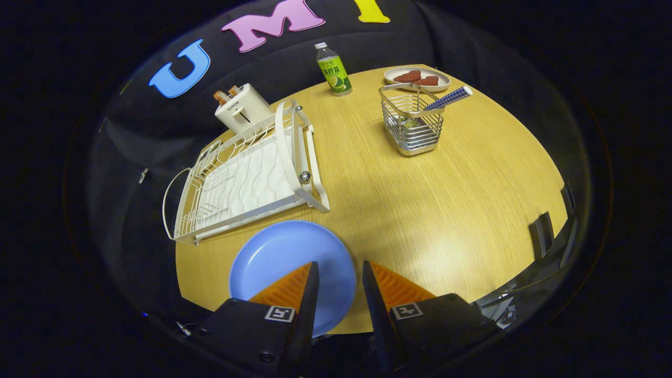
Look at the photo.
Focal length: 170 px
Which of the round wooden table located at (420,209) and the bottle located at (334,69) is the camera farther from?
bottle
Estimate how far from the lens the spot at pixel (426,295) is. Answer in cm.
7.8
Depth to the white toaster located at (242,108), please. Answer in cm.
31.4
